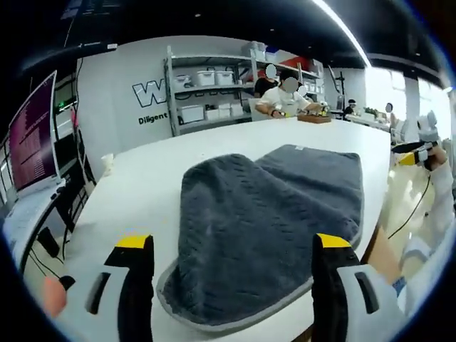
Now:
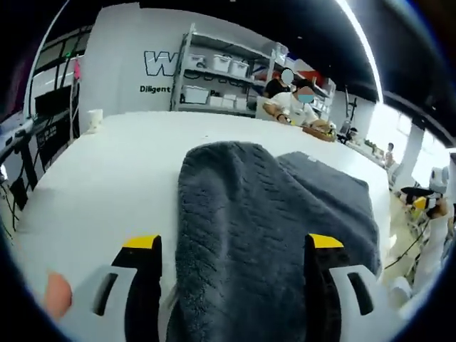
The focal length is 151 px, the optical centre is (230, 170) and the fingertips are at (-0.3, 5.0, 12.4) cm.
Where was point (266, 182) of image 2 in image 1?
[244, 181]
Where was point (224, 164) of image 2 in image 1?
[210, 176]
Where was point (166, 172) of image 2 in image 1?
[172, 192]
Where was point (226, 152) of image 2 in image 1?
[208, 167]
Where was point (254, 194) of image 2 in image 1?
[234, 193]
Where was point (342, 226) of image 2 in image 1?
[310, 203]
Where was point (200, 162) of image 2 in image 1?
[194, 178]
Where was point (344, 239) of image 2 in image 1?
[312, 215]
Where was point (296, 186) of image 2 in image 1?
[269, 178]
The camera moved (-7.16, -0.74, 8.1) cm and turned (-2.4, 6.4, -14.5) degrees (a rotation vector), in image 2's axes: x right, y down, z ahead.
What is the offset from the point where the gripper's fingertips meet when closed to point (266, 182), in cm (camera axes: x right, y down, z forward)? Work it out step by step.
In image 1: (244, 181)
Lens distortion: small
Corrected for the turn = (244, 181) rotated by (2.4, -6.4, 14.5) degrees = (225, 176)
Shift in x = 225 − 266 = -41 px
Pixels from centre = 225 − 230 = -5 px
Depth = (focal length × move right − pixels from centre × move ahead) / shift = (151 × (-7.16) − (-5) × 8.1) / (-41) = (-1081.16 − (-40.5)) / (-41) = -1040.66 / (-41) = 25.4 cm
Right of the camera ≈ 6.2 cm
Down from the camera ≈ 2.1 cm
From the fingertips = (right, down, depth) − fingertips = (6.2, 2.1, 25.4) − (-0.3, 5.0, 12.4) = (6.5, -2.9, 13.0) cm
Would closing now pinch that exact spot? no
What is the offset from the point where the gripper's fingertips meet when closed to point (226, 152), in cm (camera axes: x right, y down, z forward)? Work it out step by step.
In image 1: (208, 167)
Lens distortion: small
Corrected for the turn = (208, 167) rotated by (2.4, -6.4, 14.5) degrees = (193, 153)
Shift in x = 193 − 226 = -33 px
Pixels from centre = 193 − 230 = -37 px
Depth = (focal length × move right − pixels from centre × move ahead) / shift = (151 × (-7.16) − (-37) × 8.1) / (-33) = (-1081.16 − (-299.7)) / (-33) = -781.46 / (-33) = 23.7 cm
Right of the camera = (x − centre x) × depth / focal length = (226 − 230) × 23.7 / 151 = -0.6 cm
Down from the camera = (y − centre y) × depth / focal length = (152 − 170) × 23.7 / 151 = -2.8 cm
From the fingertips = (right, down, depth) − fingertips = (-0.6, -2.8, 23.7) − (-0.3, 5.0, 12.4) = (-0.3, -7.8, 11.3) cm
Would closing now pinch that exact spot? no
